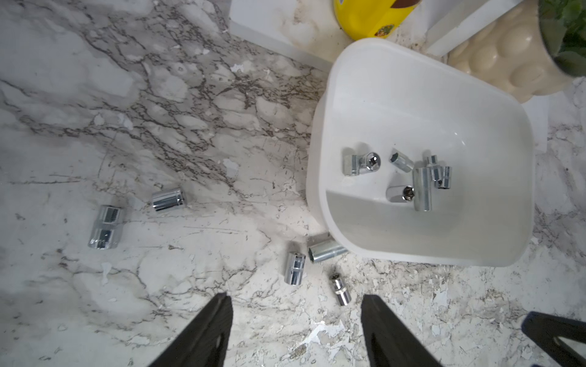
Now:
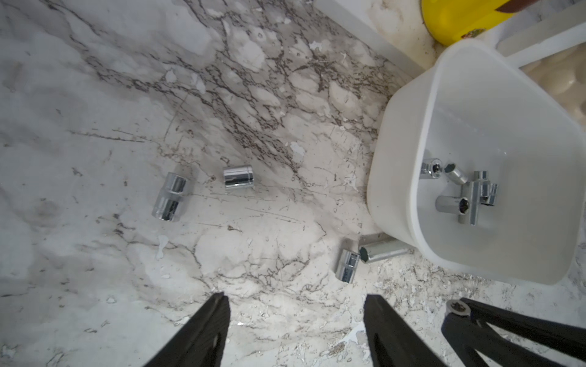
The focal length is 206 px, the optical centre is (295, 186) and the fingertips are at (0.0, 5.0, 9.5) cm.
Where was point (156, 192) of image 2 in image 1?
[92, 224]
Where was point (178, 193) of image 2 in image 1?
[111, 222]
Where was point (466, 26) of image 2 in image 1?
[374, 25]
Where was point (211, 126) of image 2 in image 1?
[142, 157]
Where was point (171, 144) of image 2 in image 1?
[105, 179]
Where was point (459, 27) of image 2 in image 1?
[368, 27]
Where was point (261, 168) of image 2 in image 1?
[196, 188]
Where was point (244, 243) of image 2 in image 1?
[187, 260]
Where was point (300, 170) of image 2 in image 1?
[236, 184]
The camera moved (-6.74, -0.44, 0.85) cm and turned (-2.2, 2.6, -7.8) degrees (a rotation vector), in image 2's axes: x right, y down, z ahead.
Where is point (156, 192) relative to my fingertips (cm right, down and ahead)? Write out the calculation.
Match in image 1: (92, 224)
Lens distortion: small
Corrected for the turn = (92, 224) rotated by (2.2, -2.6, 7.8) degrees = (71, 188)
Parallax in x = 71 − 156 = -85 px
Pixels from centre = 71 − 295 = -224 px
Depth = (focal length × move right − pixels from centre × move ahead) ÷ parallax = (206 × (-6.74) − (-224) × 0.85) ÷ (-85) = (-1388.44 − (-190.4)) ÷ (-85) = -1198.04 ÷ (-85) = 14.1 cm
Right of the camera = (x − centre x) × depth ÷ focal length = (156 − 295) × 14.1 ÷ 206 = -9.5 cm
Down from the camera = (y − centre y) × depth ÷ focal length = (192 − 186) × 14.1 ÷ 206 = 0.4 cm
From the fingertips = (right, down, depth) − fingertips = (-9.5, 0.4, 14.1) − (0.0, 5.0, 9.5) = (-9.5, -4.6, 4.6) cm
Between the fingers? no
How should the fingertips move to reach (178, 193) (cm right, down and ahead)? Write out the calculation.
Match in image 1: (111, 222)
Lens distortion: small
Corrected for the turn = (111, 222) rotated by (2.2, -2.6, 7.8) degrees = (91, 188)
Parallax in x = 91 − 178 = -87 px
Pixels from centre = 91 − 295 = -204 px
Depth = (focal length × move right − pixels from centre × move ahead) ÷ parallax = (206 × (-6.74) − (-204) × 0.85) ÷ (-87) = (-1388.44 − (-173.4)) ÷ (-87) = -1215.04 ÷ (-87) = 14.0 cm
Right of the camera = (x − centre x) × depth ÷ focal length = (178 − 295) × 14.0 ÷ 206 = -8.0 cm
Down from the camera = (y − centre y) × depth ÷ focal length = (193 − 186) × 14.0 ÷ 206 = 0.5 cm
From the fingertips = (right, down, depth) − fingertips = (-8.0, 0.5, 14.0) − (0.0, 5.0, 9.5) = (-8.0, -4.5, 4.5) cm
Between the fingers? no
